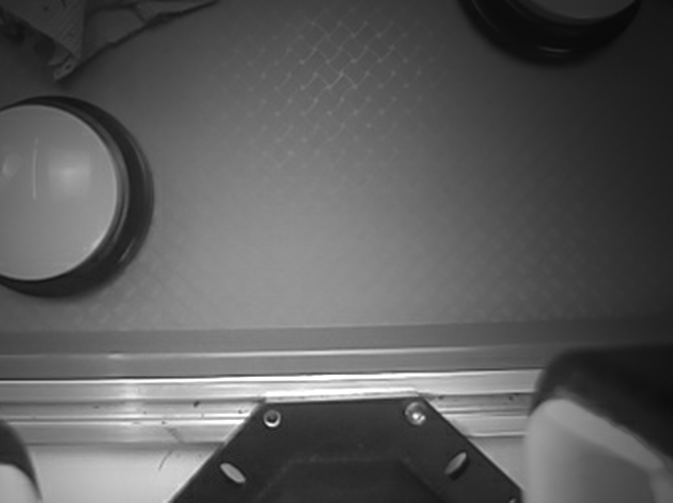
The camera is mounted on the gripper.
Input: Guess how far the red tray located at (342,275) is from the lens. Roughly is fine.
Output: Approximately 30cm.
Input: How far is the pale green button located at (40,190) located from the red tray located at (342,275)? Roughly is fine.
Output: Approximately 13cm.
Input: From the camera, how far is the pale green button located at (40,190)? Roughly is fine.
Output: Approximately 25cm.
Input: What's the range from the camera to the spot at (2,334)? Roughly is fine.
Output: Approximately 29cm.
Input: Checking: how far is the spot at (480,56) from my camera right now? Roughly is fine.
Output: Approximately 30cm.
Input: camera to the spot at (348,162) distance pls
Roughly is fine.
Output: Approximately 30cm.
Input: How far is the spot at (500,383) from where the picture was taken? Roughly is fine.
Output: Approximately 30cm.
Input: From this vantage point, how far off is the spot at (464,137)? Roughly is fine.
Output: Approximately 30cm.
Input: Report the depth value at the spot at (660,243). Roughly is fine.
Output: Approximately 31cm.
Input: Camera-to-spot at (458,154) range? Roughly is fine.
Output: Approximately 30cm.
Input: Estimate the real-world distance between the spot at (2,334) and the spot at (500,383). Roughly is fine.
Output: Approximately 23cm.
